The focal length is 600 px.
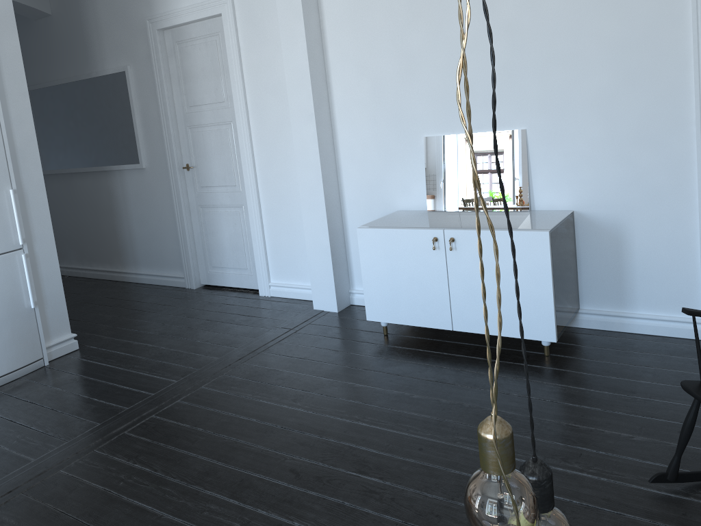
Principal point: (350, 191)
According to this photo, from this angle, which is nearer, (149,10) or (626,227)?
(626,227)

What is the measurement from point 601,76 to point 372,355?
2.10 meters

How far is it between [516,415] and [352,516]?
961 millimetres

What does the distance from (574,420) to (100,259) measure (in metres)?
5.18

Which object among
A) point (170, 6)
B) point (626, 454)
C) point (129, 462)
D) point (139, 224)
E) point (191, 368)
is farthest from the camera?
point (139, 224)

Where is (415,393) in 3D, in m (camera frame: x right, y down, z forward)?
(0.34, 1.04, 3.10)

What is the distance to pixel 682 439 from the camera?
2.13 meters

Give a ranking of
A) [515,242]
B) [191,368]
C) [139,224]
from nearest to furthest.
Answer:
[515,242], [191,368], [139,224]

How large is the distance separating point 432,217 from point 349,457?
470cm

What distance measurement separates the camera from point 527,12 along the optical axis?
357 centimetres

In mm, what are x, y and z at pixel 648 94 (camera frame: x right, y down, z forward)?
(1630, -530, 3296)

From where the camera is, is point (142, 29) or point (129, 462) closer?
point (129, 462)

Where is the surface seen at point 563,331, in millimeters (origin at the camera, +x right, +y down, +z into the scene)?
(1818, 1198, 5157)

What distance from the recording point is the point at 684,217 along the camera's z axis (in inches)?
130

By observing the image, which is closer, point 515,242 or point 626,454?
point 626,454

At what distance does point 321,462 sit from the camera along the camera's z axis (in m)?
2.58

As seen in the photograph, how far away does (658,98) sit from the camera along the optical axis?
3.27 m

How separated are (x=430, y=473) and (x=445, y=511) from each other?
9.4 inches

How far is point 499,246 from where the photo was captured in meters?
3.32

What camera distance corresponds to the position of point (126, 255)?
610 centimetres

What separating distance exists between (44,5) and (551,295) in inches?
219

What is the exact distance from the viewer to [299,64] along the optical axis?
429cm

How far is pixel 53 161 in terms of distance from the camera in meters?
6.48
